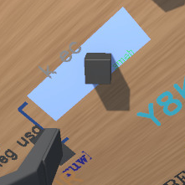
Find the distance between the cube at (98,68) and the camera. Answer in centimetres.

20.2 cm.

Could you check if point (94,11) is closer to the camera than 50 cm? Return a boolean.

True

Estimate the distance between the camera and point (36,71). Answer in centimetres.

22.8 cm.

Which has the larger depth value, point (24,109) or point (161,34)?

Point (24,109).

I need to know if point (0,24) is closer than 8.8 cm to the camera. Return a boolean.

False

